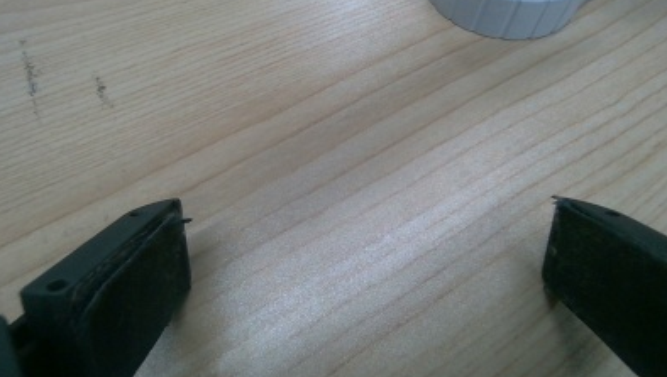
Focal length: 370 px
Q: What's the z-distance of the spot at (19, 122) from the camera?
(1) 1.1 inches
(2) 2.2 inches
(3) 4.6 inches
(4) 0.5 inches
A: (3) 4.6 inches
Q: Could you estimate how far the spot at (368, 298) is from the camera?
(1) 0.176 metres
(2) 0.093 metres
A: (2) 0.093 metres
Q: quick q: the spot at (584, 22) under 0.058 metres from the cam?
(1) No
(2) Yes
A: (1) No
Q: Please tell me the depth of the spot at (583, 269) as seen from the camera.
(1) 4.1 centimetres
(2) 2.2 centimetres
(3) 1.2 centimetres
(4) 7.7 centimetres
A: (4) 7.7 centimetres
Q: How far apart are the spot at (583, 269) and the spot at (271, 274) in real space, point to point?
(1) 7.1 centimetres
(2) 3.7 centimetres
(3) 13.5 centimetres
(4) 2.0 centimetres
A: (1) 7.1 centimetres
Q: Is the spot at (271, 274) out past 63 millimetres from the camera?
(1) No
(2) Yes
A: (2) Yes
